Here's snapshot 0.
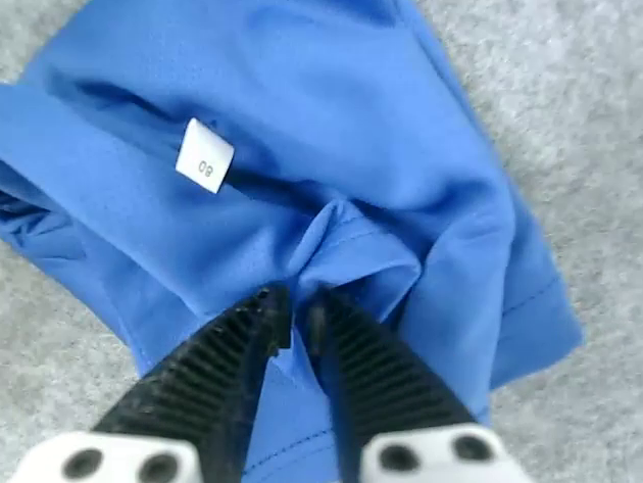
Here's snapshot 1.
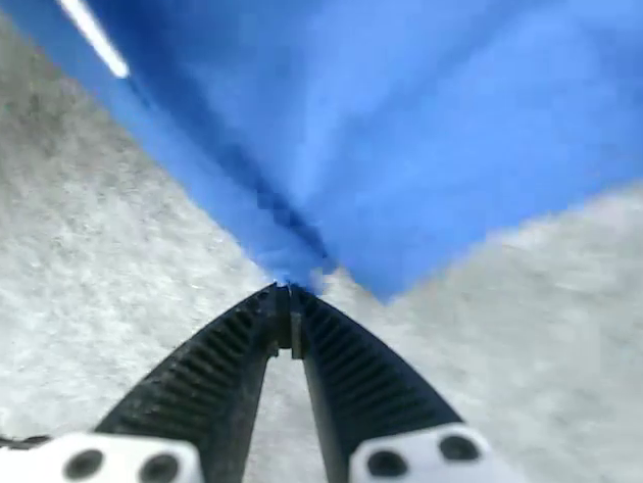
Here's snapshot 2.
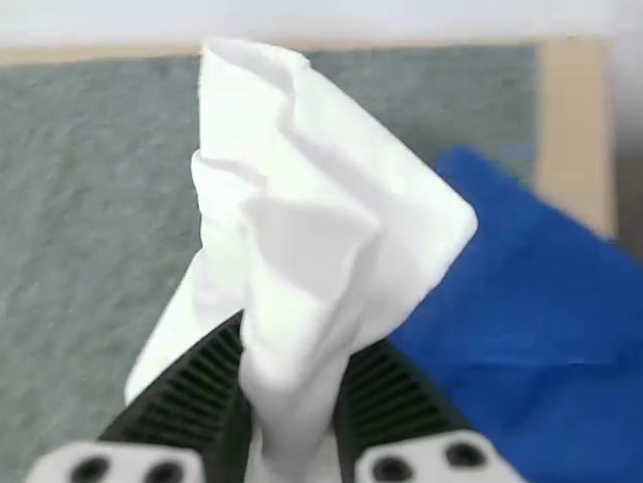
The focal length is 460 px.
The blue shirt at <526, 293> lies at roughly 26.2 centimetres from the camera.
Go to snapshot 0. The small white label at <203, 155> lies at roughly 11.6 centimetres from the camera.
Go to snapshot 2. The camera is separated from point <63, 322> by 29.4 centimetres.
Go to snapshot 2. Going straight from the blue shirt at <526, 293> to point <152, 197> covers 23.3 centimetres.
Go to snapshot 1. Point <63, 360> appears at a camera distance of 17.7 centimetres.
